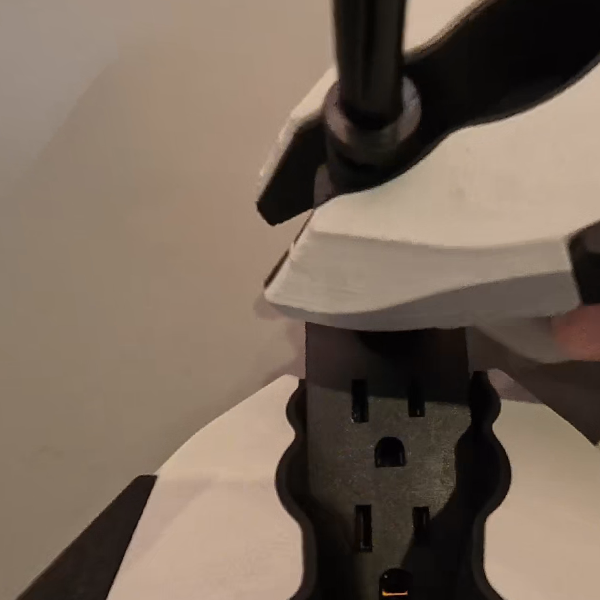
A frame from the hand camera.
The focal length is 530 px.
(1) Find the distance between the spot at pixel (255,240) and the spot at pixel (434,342). Answer in m. Just the number.
Solution: 0.072
(2) Between the spot at pixel (380,556) and the spot at pixel (173,337), which is nearer the lens?
Solution: spot at pixel (380,556)
(3) Report the depth value at the spot at pixel (518,594). Answer in m. Just the number.
Solution: 0.060
(4) How far does the camera sit from the spot at pixel (255,240) in m? Just the number.
Solution: 0.168
